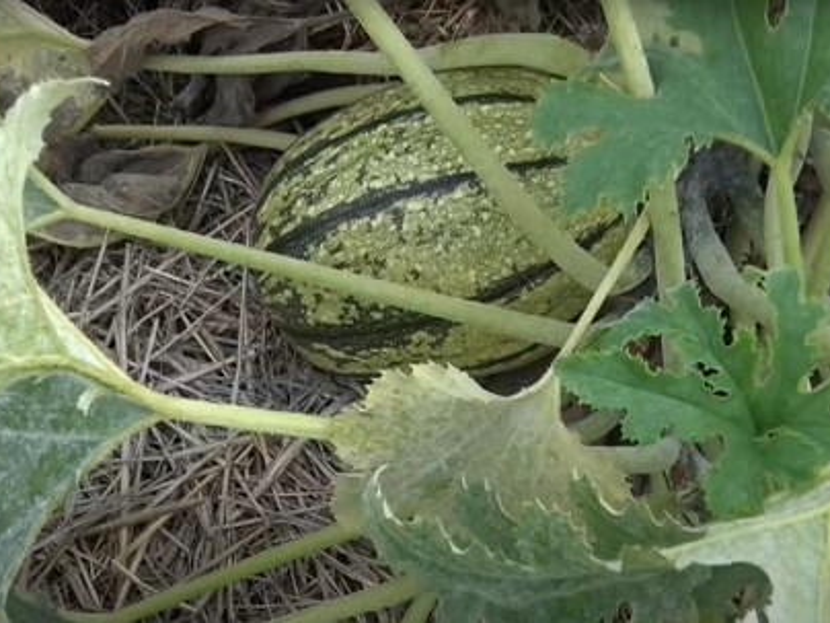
How far is the leaf stalk located at (385, 64) from where the picture was taken? A rough figure will do.
Around 132 cm.
Calculate the distance from the leaf stalk located at (385, 64) to the striped green squash located at (422, 229). A rough figure will do.
Around 10 cm.
For this image, determine the depth of the dead leaf on ground located at (122, 186). A rough figure will do.
Around 139 cm.
How far back from the lens is the squash stem located at (323, 276)? A rough figure will do.
Around 120 cm.
camera to pixel (619, 177) distance pls
A rough figure will do.
Around 104 cm.
Give the 3D distance separating the squash stem located at (323, 276) and the dead leaf on ground located at (122, 186). A rough figure will do.
Around 25 cm.
